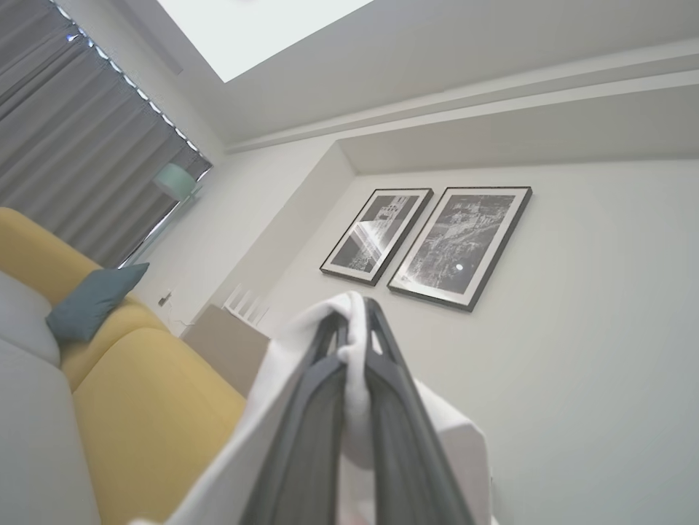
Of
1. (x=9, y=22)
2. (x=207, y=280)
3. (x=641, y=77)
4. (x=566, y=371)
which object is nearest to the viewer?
(x=566, y=371)

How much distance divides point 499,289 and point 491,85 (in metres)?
0.97

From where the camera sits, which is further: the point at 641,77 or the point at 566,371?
the point at 641,77

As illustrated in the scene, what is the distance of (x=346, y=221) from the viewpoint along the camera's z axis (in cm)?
215.4

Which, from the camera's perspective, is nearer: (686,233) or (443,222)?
(686,233)

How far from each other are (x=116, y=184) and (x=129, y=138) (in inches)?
17.36

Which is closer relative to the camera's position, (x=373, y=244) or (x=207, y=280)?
(x=373, y=244)

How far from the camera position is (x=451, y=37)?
5.352 ft

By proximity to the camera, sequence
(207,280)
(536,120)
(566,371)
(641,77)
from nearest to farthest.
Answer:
(566,371), (641,77), (536,120), (207,280)

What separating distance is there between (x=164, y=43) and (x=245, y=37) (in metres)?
1.05

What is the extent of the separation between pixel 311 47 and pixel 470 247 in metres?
1.57

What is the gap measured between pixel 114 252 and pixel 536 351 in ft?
11.43

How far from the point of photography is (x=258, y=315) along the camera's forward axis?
1990mm

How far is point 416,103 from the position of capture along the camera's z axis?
6.375 feet

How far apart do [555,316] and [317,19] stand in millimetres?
1921

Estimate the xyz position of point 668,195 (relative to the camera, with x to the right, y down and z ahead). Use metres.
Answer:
(1.079, -0.230, 1.171)

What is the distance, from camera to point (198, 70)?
9.795ft

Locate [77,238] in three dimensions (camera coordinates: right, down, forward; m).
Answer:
(-2.341, -0.205, 3.024)

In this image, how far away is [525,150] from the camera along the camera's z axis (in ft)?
5.17

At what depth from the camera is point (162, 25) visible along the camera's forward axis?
2777 mm

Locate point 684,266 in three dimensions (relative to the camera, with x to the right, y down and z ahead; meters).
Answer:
(0.983, 0.011, 1.004)

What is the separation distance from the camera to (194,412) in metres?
0.88

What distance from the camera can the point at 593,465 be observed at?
0.83 meters
